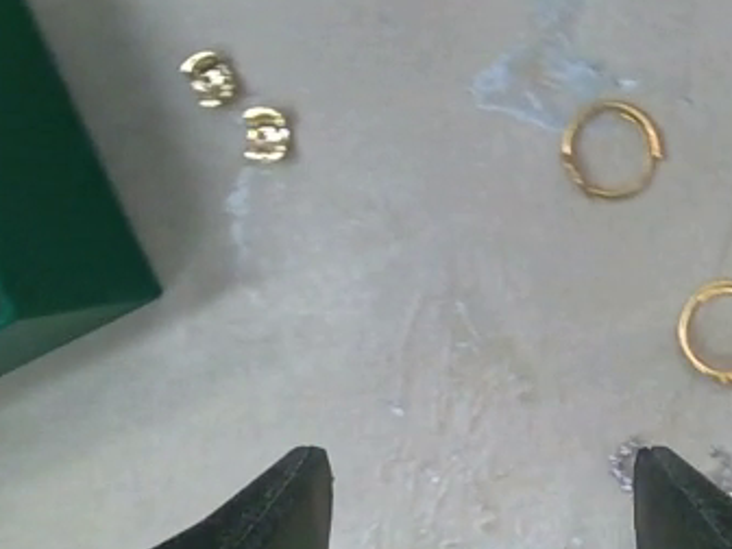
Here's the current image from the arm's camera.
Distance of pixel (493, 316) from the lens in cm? Around 22.7 cm
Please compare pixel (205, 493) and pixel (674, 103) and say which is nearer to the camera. Pixel (674, 103)
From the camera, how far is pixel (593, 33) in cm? Around 21.6 cm
